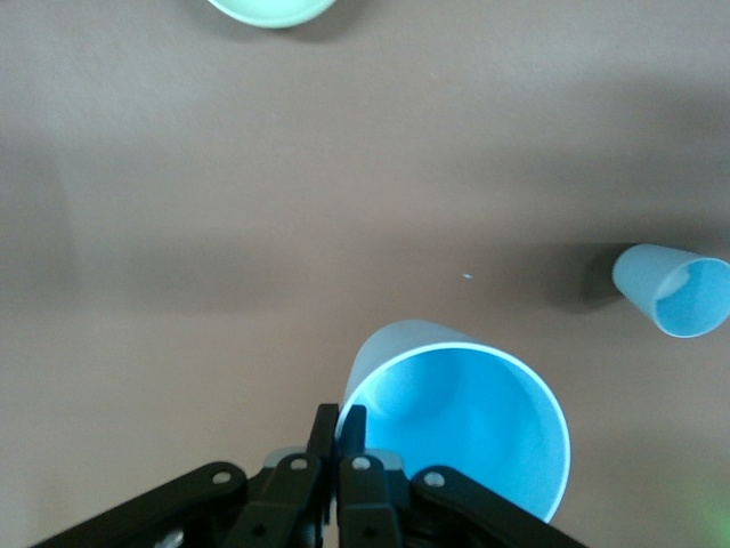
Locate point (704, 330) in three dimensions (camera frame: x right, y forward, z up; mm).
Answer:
(301, 393, -46)

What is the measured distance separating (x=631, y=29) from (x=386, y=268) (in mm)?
303

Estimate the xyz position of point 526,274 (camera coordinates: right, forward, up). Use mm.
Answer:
(163, 457, 5)

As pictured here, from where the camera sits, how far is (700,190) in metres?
0.435

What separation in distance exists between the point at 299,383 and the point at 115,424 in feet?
0.707

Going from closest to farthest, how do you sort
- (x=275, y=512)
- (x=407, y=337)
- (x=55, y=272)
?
1. (x=275, y=512)
2. (x=407, y=337)
3. (x=55, y=272)

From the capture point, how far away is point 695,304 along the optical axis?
1.344ft

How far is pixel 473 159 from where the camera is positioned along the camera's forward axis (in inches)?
16.28

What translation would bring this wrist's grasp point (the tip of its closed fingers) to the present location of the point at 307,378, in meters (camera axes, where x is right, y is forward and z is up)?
(-0.057, 0.323, -0.047)

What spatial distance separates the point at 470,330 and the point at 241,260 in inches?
9.83

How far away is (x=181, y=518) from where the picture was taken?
0.320 ft

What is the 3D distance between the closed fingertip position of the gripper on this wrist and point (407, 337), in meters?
0.048

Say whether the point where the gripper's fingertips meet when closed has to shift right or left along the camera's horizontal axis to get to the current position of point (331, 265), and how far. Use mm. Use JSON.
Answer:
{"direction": "left", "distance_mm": 27}

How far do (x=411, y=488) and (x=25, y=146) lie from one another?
455 millimetres

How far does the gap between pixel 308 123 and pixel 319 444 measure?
0.327 m

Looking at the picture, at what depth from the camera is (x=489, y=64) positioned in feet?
1.266

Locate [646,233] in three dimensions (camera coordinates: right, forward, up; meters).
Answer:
(0.283, 0.447, 0.046)

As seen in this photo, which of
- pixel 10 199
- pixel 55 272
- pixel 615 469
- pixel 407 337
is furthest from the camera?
pixel 615 469

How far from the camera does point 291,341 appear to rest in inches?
18.53

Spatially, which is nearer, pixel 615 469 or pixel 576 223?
pixel 576 223

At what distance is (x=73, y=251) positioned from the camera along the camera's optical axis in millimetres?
425

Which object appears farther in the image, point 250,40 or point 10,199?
point 10,199

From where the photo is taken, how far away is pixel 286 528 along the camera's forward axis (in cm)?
8.7

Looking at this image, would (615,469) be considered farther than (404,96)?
Yes

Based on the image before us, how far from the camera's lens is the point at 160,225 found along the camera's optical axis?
0.421 m

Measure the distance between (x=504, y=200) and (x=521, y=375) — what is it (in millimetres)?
300

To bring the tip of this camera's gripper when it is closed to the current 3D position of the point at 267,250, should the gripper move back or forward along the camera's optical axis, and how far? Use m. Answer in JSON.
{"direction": "forward", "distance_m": 0.270}
